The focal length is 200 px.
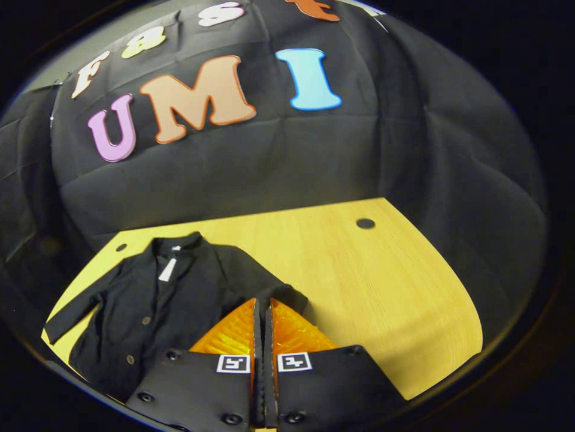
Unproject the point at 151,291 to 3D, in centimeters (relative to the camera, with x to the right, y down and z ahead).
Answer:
(-29.7, 18.5, 32.9)

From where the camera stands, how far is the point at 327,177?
2.093ft

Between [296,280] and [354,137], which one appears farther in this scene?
[354,137]

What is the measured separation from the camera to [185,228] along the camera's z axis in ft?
2.031

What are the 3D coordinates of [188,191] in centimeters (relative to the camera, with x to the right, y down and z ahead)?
(-34.3, -10.5, 63.1)

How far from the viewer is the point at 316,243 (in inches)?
18.23

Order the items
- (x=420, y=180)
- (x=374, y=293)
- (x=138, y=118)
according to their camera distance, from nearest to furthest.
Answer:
(x=374, y=293) → (x=138, y=118) → (x=420, y=180)

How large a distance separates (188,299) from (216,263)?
11.4cm

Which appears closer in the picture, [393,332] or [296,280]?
[393,332]

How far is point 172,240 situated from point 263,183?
1.161ft

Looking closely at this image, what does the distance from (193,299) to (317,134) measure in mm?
600

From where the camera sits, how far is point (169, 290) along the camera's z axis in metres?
0.341

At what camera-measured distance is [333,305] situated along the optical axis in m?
0.292

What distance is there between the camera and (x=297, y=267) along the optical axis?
392 millimetres

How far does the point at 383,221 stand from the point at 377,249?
14.4 cm

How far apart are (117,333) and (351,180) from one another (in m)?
0.798

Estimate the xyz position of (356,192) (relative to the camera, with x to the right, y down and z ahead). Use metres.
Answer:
(0.246, -0.098, 0.669)

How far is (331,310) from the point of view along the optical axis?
0.927 ft

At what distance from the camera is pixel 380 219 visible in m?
0.530

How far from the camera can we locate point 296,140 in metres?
0.573

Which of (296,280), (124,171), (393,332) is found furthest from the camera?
(124,171)

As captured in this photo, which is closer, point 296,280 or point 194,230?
point 296,280

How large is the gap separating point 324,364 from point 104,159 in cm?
95.0
